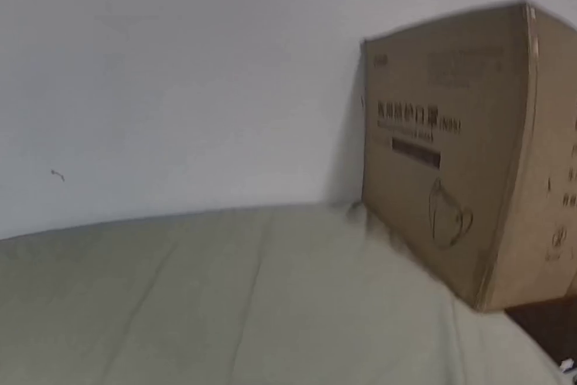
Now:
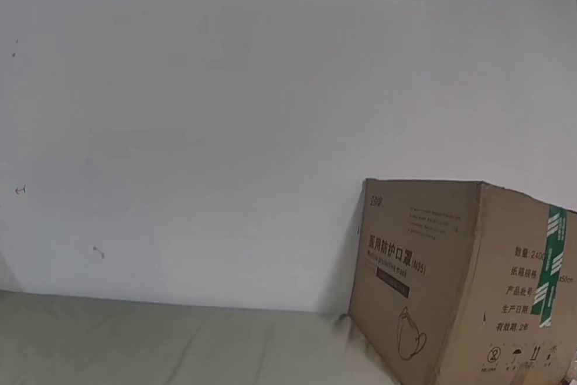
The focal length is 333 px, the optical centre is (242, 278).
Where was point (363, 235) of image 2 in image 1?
[369, 104]
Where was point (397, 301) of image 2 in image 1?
[425, 174]
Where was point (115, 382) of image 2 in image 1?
[72, 324]
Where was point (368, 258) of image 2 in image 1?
[378, 130]
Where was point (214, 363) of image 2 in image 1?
[198, 277]
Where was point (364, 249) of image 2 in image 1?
[372, 120]
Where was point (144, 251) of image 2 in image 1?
[108, 162]
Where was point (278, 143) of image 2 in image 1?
[248, 8]
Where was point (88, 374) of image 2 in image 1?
[42, 319]
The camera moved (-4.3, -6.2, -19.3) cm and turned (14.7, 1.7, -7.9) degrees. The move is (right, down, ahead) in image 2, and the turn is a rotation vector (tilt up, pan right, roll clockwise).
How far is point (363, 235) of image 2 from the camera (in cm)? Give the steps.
In image 1: (369, 104)
Lens distortion: too large to triangulate
Depth by eye ≈ 111.6 cm
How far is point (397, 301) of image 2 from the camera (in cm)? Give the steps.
In image 1: (425, 174)
Lens distortion: too large to triangulate
Depth by eye ≈ 83.5 cm
